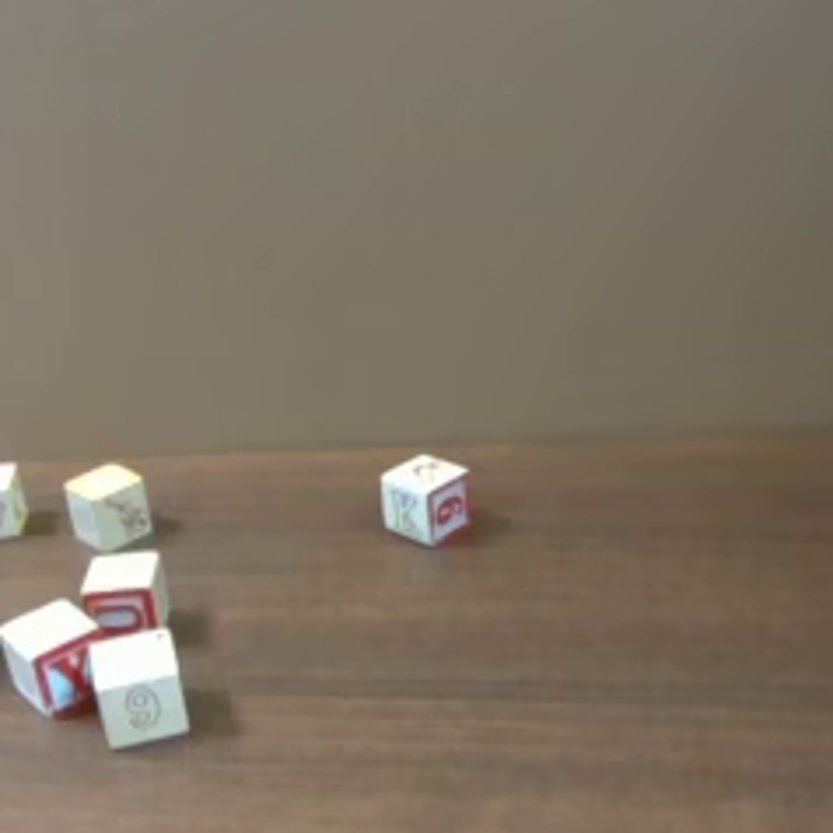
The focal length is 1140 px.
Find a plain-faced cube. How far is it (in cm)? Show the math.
Pixel: (138, 663)
Edges: (128, 638), (149, 741)
Apparent span = √((149 - 128)² + (741 - 638)²) = 105 px
Actual span ≈ 3.9 cm
Distance = focal length · actual span / apparent span = 1140 · 3.9 / 105 = 42.3 cm
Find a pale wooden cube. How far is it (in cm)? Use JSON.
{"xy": [106, 498], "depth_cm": 55.1}
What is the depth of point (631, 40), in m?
0.535
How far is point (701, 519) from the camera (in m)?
0.530
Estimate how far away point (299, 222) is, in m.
0.596
